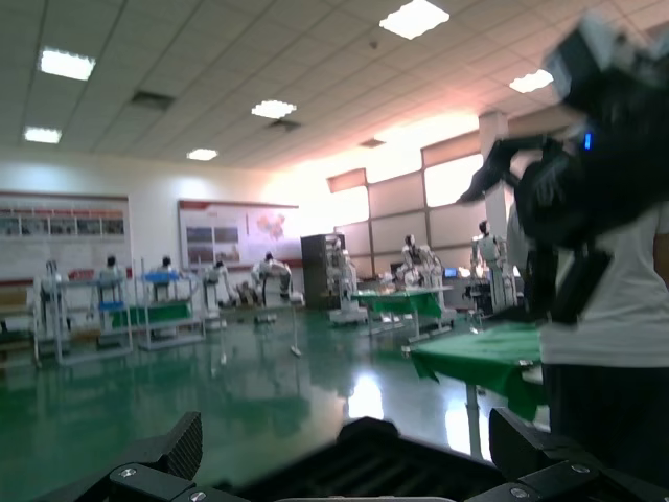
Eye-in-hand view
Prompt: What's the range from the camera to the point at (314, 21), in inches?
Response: 160.6

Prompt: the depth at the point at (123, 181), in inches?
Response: 281.3

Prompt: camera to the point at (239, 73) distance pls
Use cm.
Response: 493.9

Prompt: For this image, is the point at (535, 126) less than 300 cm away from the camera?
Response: no

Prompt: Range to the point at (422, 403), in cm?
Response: 319.5

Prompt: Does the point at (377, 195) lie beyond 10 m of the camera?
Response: no

